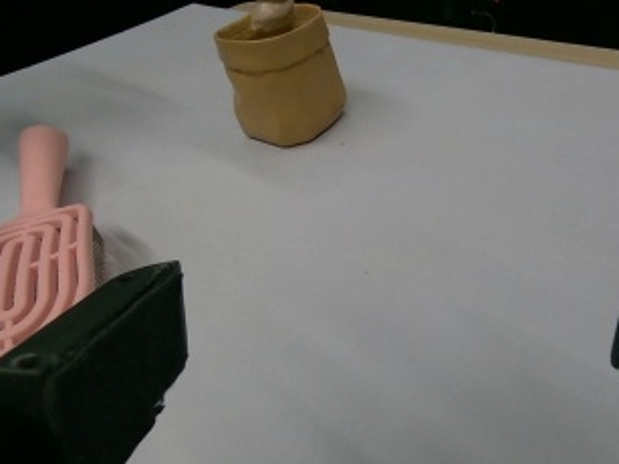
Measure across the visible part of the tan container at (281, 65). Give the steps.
Physical size ~ 7.2 cm
Opposite edges: (271, 36), (301, 141)
Size in pixels = sqrt((301 - 271)**2 + (141 - 36)**2) = 109 px
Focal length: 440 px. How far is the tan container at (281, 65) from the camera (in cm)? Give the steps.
Distance from the camera = focal length * physical size / size in pixels = 440 * 7.2 / 109 = 29.1 cm
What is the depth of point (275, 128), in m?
0.31
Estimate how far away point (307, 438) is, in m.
0.17
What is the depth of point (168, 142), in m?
0.35
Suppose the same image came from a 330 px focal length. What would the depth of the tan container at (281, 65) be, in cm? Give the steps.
Distance from the camera = focal length * physical size / size in pixels = 330 * 7.2 / 109 = 21.8 cm
